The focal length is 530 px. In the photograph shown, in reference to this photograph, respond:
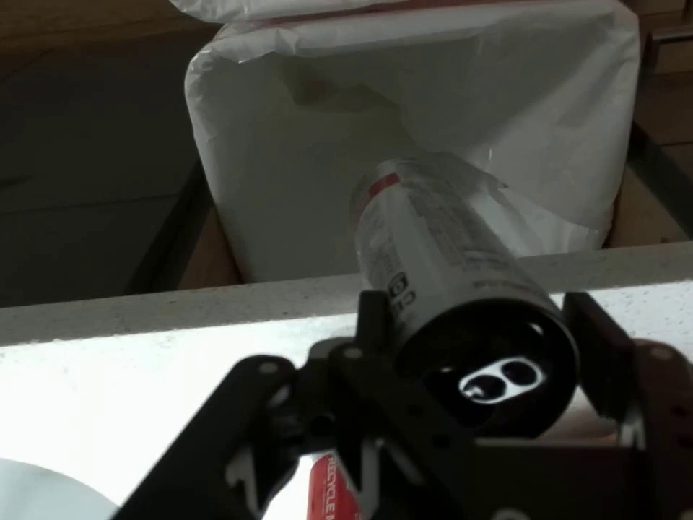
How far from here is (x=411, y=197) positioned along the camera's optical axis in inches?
8.05

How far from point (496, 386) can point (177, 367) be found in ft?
0.758

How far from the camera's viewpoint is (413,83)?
22.83 inches

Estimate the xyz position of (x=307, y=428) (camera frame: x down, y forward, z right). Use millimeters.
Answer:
(37, 117, -8)

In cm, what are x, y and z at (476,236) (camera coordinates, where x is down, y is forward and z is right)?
(-0.8, 17.4, 4.3)

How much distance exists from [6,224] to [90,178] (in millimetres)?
83

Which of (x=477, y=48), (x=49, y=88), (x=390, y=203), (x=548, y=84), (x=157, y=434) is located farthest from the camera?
(x=49, y=88)

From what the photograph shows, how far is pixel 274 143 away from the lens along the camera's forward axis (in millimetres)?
553

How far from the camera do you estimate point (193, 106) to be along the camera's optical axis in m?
0.442

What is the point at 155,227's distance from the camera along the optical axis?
0.427 m

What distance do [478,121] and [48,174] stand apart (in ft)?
1.395

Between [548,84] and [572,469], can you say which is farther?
[548,84]

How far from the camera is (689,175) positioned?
39.9 cm

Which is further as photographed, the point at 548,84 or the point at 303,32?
the point at 548,84

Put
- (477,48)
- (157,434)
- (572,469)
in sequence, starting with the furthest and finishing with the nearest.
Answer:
(477,48) > (157,434) > (572,469)

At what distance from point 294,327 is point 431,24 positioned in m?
0.243

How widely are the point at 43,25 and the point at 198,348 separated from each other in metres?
1.019

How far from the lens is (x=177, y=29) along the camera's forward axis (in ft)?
3.377

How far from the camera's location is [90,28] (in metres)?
1.050

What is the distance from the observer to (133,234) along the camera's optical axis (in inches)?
16.62

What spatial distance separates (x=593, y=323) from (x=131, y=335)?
25.5 cm

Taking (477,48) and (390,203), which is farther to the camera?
(477,48)

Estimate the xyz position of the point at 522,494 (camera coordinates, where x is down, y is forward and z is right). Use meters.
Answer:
(0.033, 0.073, 0.025)
